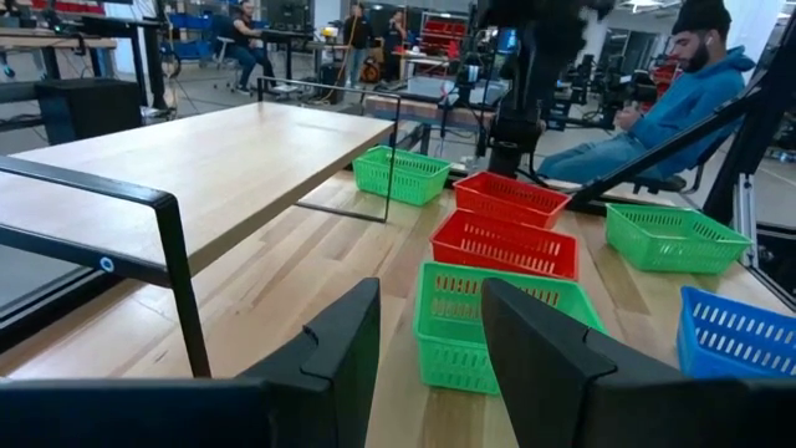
Input: If this picture were projected onto a screen, which side would the red basket at x=537, y=248 be on for the audience in front: right or left?
Output: Right
Input: If a crop mistakenly cut the part of the blue basket at x=736, y=337 out of the photo, which half was removed, left or right?
Output: Right
Input: Would a person facing the camera need to reach to their right to get the blue basket at x=736, y=337?
Output: No
